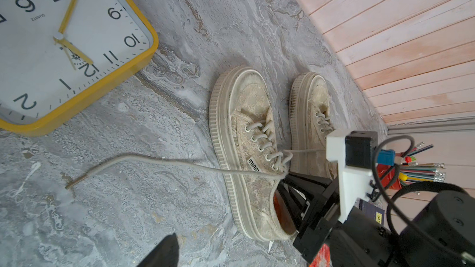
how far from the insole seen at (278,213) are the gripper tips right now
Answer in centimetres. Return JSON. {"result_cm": 18.8}
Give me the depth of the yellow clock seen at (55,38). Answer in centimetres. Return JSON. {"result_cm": 16.9}
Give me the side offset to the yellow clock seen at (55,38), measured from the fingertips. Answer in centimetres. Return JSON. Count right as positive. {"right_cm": -17.1}
